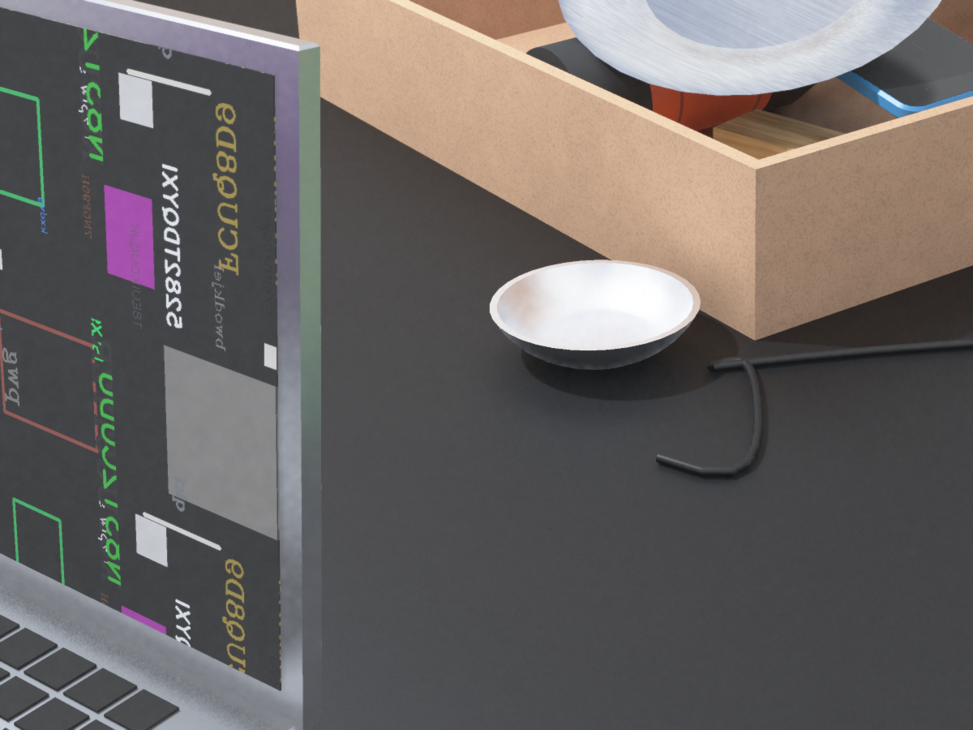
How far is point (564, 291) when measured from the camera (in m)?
0.893

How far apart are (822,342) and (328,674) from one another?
28.7 centimetres

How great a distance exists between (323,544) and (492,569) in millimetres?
63

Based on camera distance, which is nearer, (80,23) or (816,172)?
(80,23)

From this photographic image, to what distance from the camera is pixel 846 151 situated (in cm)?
85.6

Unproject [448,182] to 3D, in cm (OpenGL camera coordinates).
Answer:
(-1.8, 9.0, -103.9)

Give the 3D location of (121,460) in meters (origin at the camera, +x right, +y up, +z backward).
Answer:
(-0.112, -0.029, -0.651)

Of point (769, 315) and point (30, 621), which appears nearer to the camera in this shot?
point (30, 621)

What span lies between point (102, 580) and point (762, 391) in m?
0.282

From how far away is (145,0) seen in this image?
52.74 inches

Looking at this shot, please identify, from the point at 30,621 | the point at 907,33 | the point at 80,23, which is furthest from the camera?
the point at 907,33

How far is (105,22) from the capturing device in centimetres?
60.2

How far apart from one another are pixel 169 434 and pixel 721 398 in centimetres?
26.7

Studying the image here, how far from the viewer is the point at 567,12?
103.5 cm

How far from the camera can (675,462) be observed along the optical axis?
2.541ft

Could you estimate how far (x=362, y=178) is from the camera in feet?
3.441

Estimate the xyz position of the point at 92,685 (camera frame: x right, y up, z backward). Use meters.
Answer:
(-0.121, -0.098, -0.651)

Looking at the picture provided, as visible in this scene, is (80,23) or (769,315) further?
(769,315)

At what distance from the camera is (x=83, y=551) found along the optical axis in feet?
2.223

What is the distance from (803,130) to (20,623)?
1.586ft

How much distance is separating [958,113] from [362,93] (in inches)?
13.88

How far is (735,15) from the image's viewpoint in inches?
40.41

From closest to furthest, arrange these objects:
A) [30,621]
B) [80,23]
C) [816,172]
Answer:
[80,23]
[30,621]
[816,172]
